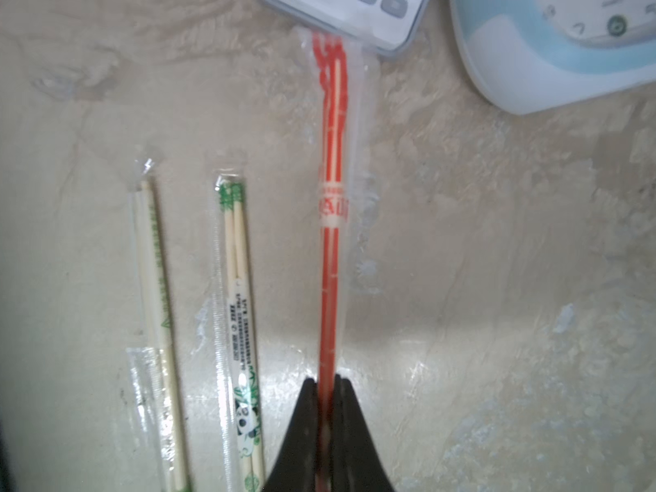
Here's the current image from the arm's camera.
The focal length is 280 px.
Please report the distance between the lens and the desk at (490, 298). 145 millimetres.
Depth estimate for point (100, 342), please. 146 millimetres.
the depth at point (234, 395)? 145 millimetres.
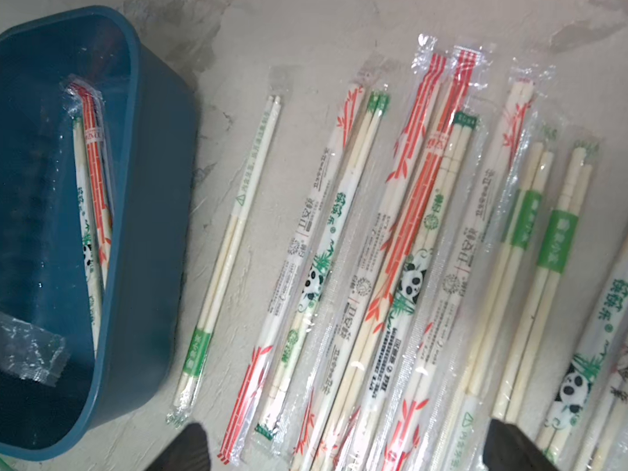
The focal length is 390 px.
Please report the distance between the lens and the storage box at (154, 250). 246 millimetres.
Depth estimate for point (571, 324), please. 181 millimetres.
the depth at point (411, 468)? 201 millimetres.
